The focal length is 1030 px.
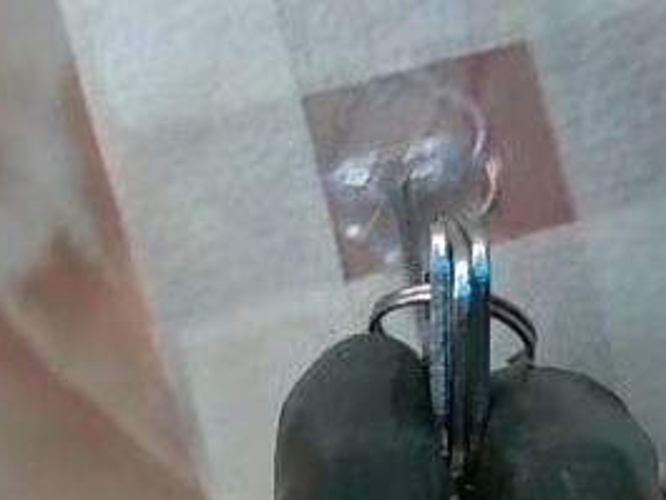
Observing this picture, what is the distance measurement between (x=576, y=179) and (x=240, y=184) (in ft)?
0.15

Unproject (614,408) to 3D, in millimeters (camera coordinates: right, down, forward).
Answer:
(29, 16, 101)

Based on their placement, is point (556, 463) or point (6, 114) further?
point (6, 114)

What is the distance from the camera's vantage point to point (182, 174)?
0.14 metres

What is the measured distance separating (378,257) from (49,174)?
56mm

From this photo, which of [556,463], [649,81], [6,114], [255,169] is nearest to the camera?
[556,463]

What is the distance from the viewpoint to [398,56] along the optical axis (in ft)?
0.41

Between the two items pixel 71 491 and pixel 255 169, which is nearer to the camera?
pixel 255 169

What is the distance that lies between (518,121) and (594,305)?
0.02 meters

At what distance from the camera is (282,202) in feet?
0.45

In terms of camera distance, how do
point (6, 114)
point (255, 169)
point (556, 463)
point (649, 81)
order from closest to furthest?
point (556, 463) → point (649, 81) → point (255, 169) → point (6, 114)

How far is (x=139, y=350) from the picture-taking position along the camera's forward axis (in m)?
0.16

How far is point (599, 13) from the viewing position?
0.369 ft

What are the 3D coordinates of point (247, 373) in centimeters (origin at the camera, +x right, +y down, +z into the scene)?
(-1.2, 1.8, 14.8)

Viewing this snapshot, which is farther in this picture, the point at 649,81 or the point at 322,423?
the point at 649,81

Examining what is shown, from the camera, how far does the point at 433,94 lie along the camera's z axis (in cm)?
12.4

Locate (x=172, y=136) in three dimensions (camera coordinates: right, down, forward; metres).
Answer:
(-0.022, -0.015, 0.144)

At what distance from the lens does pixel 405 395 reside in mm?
97

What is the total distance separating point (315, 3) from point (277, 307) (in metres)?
0.04

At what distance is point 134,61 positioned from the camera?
145 mm

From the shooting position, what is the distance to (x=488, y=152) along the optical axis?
122 millimetres

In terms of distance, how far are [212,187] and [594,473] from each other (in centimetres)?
8.1
